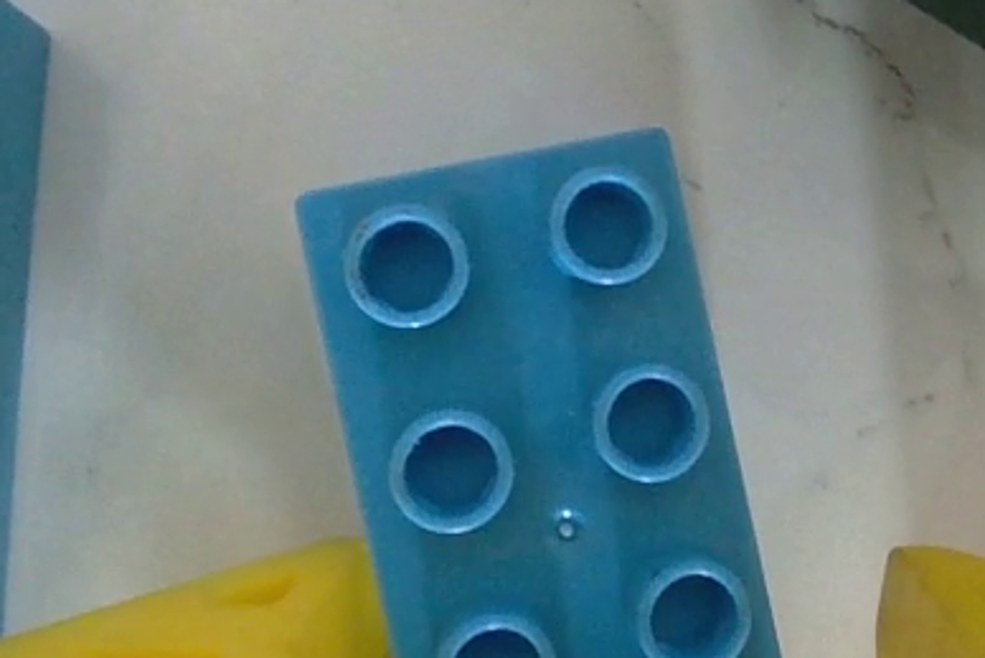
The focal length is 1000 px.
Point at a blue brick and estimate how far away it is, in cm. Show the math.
Position in the image: (524, 372)
Endpoints: (378, 566), (743, 487)
Size in pixels = √((743 - 378)² + (566 - 487)²) = 373 px
Physical size ≈ 3.0 cm
Distance from the camera = focal length · physical size / size in pixels = 1000 · 3.0 / 373 = 8.0 cm
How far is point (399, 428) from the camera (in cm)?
7.8
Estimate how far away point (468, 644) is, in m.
0.079
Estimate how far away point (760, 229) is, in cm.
10.6
